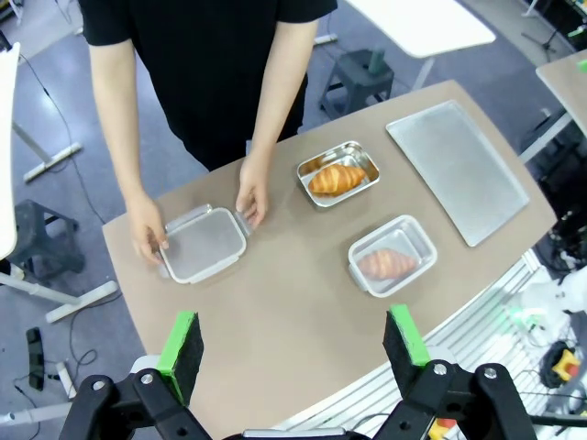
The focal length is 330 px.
Tell me the distance between the camera and the point at (548, 59). (in feet) Round it. -> The z-distance from the camera to the point at (548, 59) is 9 feet.
Checking: how far is the point at (543, 177) from the open container @ (337, 174)? (in feet) Round it. -> The straight-line distance between the point at (543, 177) and the open container @ (337, 174) is 7 feet.
what depth is the point at (504, 44) at
(in feet) Round it. -> The point at (504, 44) appears at a camera distance of 8 feet.
How far off is the point at (576, 148) from whoever took this picture? (in feet) Round it. -> The camera is separated from the point at (576, 148) by 6 feet.
how far between the loose lid @ (203, 245) and the point at (548, 59)
(in feet) Round it. -> Measured in 3D, the distance from the loose lid @ (203, 245) to the point at (548, 59) is 13 feet.
